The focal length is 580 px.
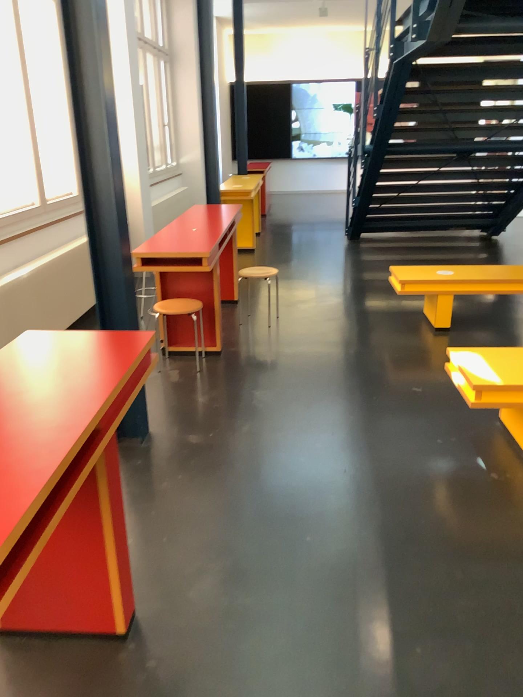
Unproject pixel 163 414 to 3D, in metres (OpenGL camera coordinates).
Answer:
(-0.58, -0.44, -3.49)

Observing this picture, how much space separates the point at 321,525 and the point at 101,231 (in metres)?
1.71

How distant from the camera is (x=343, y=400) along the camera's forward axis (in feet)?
11.8

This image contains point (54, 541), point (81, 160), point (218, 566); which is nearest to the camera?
point (54, 541)

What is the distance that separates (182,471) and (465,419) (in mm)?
1647

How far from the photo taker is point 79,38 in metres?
2.54

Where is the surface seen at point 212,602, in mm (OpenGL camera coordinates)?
(-173, -940, -2086)

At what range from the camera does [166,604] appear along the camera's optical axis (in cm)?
208

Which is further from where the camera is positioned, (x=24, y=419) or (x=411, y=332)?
(x=411, y=332)

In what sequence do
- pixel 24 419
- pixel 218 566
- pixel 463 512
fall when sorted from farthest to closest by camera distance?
pixel 463 512, pixel 218 566, pixel 24 419

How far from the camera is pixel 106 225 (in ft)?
9.16

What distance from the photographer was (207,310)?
170 inches

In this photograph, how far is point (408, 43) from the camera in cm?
390

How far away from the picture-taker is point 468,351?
10.1ft

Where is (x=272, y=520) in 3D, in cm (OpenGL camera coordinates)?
(5, -78, -252)

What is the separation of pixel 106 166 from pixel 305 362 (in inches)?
80.8

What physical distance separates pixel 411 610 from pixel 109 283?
1971 mm

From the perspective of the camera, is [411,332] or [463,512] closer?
[463,512]

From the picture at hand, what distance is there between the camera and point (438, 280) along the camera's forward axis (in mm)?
4730

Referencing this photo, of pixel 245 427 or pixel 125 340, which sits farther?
pixel 245 427

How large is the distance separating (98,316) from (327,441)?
138cm

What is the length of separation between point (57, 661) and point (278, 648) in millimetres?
713

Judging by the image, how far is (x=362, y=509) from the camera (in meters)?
2.58
